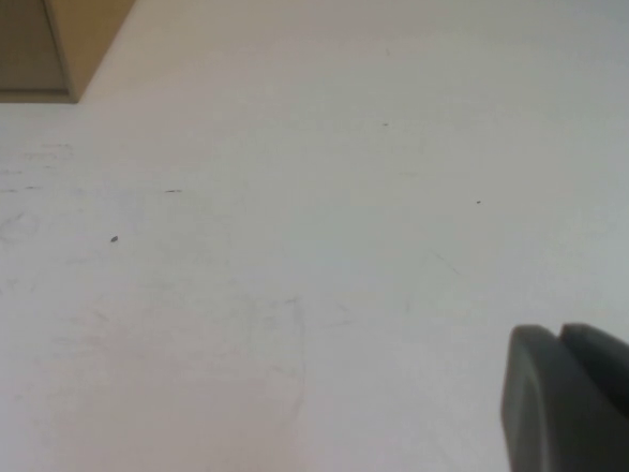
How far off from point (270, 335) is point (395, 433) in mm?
70

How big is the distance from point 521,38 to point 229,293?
1.105ft

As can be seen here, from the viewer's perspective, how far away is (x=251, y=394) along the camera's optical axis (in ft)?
0.858

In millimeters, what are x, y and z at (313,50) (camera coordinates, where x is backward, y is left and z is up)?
(-496, 1, 141)

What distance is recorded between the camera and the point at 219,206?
1.160 feet

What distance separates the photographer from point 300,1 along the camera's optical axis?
0.567m

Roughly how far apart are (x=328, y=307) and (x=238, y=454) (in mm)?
82

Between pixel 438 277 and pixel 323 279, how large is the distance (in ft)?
0.182

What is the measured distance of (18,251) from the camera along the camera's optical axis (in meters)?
0.327

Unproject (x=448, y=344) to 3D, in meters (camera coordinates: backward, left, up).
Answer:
(-0.281, -0.058, -0.047)

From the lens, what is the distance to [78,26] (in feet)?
1.423

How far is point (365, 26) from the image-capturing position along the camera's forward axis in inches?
20.76

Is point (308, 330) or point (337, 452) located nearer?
point (337, 452)

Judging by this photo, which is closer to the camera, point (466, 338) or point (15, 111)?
point (466, 338)

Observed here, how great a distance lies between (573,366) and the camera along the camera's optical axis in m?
0.090

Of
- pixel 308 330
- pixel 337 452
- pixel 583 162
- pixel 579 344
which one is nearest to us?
pixel 579 344

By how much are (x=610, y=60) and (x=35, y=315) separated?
1.378ft

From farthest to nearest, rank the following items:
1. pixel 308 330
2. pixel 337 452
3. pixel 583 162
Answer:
pixel 583 162 → pixel 308 330 → pixel 337 452

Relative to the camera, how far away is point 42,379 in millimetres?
268

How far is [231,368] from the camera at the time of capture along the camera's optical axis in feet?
0.890

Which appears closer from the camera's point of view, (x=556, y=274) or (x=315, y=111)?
(x=556, y=274)

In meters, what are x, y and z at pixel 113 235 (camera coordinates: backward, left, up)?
(-0.336, 0.104, 0.000)

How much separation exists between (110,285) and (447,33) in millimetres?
342
